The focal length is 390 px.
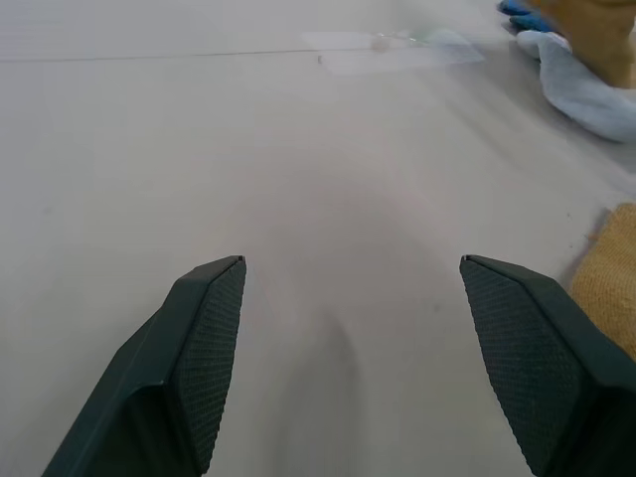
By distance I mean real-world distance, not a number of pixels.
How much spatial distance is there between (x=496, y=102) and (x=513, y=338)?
25.9 cm

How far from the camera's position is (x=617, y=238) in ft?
0.632

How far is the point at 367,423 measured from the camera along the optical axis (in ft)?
0.371

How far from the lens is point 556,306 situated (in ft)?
0.224

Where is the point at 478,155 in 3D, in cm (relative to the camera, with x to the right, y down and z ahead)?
(9.4, -5.1, 23.1)

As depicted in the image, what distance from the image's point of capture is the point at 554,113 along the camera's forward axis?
297 millimetres

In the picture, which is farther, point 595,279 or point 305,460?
point 595,279

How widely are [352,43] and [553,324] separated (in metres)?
0.282

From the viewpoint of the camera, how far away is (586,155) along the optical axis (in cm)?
26.4

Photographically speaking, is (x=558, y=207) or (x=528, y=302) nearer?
(x=528, y=302)

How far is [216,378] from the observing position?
76 mm

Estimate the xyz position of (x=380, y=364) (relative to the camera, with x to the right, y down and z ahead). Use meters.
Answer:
(0.020, 0.039, 0.126)

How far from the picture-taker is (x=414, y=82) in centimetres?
27.5

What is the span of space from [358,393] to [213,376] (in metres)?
0.058

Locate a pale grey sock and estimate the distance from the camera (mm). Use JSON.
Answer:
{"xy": [576, 84], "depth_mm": 297}

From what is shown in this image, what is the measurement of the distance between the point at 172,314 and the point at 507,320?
2.53 inches

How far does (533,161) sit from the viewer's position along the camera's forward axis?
0.242 meters

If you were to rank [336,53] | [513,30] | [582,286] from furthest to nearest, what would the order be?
1. [513,30]
2. [336,53]
3. [582,286]
